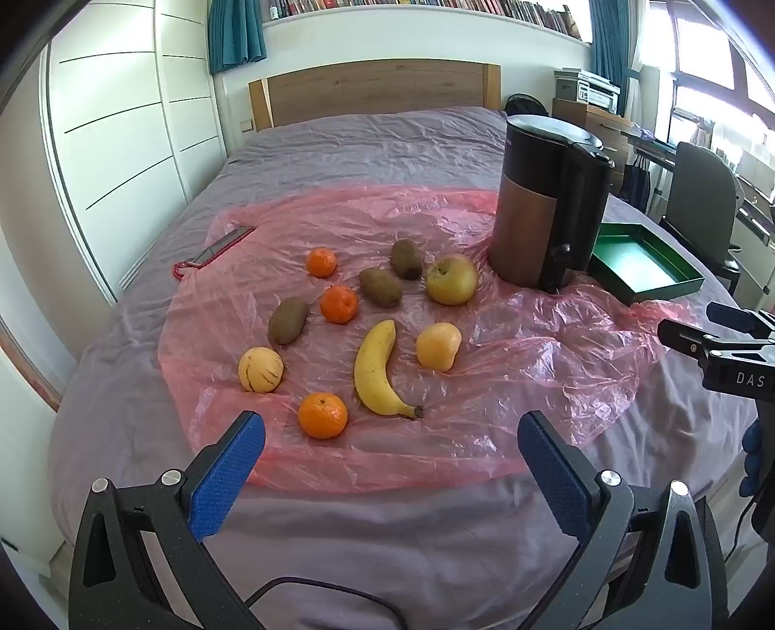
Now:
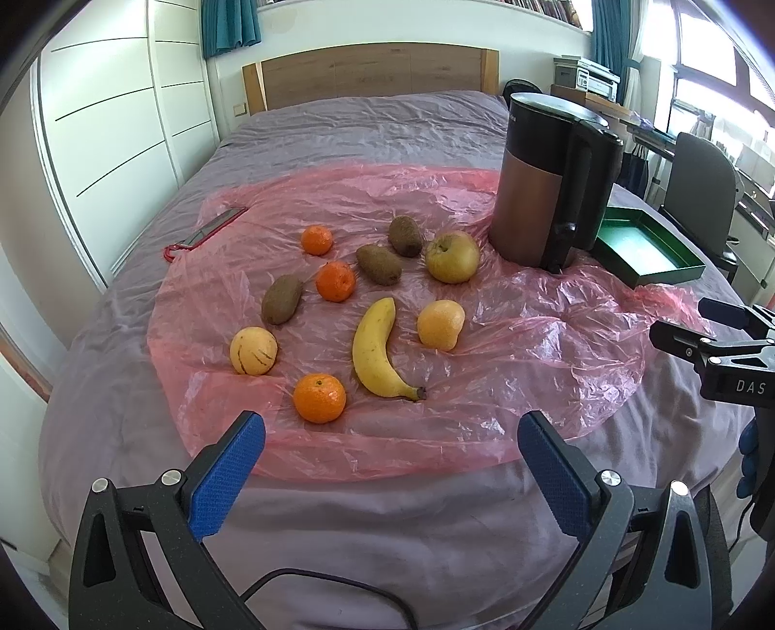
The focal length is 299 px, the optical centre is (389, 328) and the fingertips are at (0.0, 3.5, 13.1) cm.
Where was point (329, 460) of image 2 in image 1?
[331, 473]
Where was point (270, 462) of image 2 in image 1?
[277, 475]
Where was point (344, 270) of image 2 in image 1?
[347, 293]
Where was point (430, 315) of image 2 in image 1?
[428, 337]
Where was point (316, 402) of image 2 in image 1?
[320, 419]
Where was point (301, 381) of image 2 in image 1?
[306, 399]
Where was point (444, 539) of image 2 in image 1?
[440, 548]
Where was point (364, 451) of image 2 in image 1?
[364, 466]
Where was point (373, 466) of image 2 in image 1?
[372, 480]
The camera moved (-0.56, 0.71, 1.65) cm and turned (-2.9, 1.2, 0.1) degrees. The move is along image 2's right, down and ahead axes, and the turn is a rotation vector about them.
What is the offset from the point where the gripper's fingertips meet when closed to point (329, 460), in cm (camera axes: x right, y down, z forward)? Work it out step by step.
In image 1: (331, 473)
Lens distortion: too large to triangulate
Depth ≈ 20.4 cm
Right of the camera ≈ -4.5 cm
Down from the camera ≈ 9.9 cm
Offset = (right, down, depth) − fingertips = (-4.5, 9.9, 20.4) − (0.0, 3.5, 13.1) = (-4.5, 6.4, 7.3) cm
Between the fingers? no
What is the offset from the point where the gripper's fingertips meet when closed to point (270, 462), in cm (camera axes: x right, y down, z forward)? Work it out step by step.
In image 1: (277, 475)
Lens distortion: too large to triangulate
Depth ≈ 20.0 cm
Right of the camera ≈ -9.1 cm
Down from the camera ≈ 10.3 cm
Offset = (right, down, depth) − fingertips = (-9.1, 10.3, 20.0) − (0.0, 3.5, 13.1) = (-9.1, 6.8, 6.9) cm
Between the fingers? no
